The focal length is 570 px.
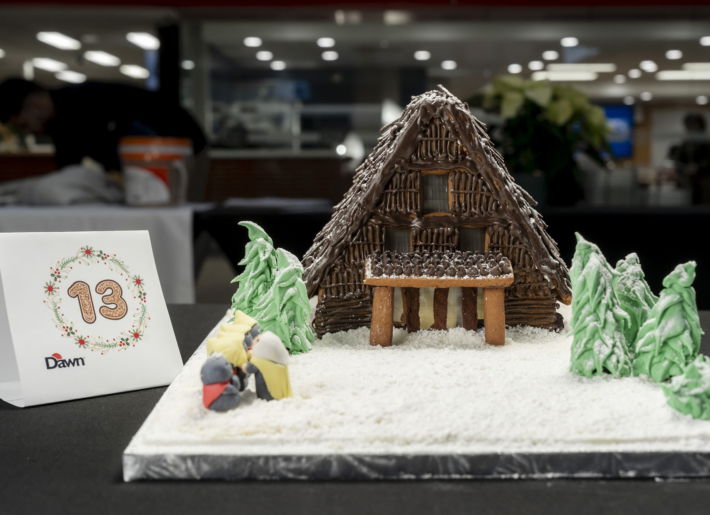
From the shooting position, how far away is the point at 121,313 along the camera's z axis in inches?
37.0

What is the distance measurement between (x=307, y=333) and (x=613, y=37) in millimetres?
3372

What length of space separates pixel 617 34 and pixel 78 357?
12.1ft

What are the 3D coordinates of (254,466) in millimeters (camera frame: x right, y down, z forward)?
(-117, 245, 667)

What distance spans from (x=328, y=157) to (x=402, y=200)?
2775mm

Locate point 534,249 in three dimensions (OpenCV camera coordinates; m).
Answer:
(0.34, -0.02, 1.09)

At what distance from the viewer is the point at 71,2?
3240 mm

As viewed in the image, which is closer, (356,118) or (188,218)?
(188,218)

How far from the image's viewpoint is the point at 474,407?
0.75 metres

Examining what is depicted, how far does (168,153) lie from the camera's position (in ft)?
7.07

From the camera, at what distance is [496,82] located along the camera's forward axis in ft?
7.06

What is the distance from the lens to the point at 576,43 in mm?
3576

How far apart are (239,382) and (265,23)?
10.8ft

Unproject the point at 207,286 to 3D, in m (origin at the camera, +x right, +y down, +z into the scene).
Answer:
(-0.71, 0.14, 2.76)

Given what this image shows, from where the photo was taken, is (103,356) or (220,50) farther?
(220,50)

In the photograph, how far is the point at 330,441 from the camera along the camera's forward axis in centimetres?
69

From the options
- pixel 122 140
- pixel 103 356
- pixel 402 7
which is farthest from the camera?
pixel 402 7

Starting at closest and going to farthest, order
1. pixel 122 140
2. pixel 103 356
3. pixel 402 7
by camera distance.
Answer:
pixel 103 356
pixel 122 140
pixel 402 7

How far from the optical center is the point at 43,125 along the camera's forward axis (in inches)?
109

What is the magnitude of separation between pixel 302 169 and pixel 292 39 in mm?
829

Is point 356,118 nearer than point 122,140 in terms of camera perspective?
No

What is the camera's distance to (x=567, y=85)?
11.7ft

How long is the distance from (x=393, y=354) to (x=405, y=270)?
0.49ft
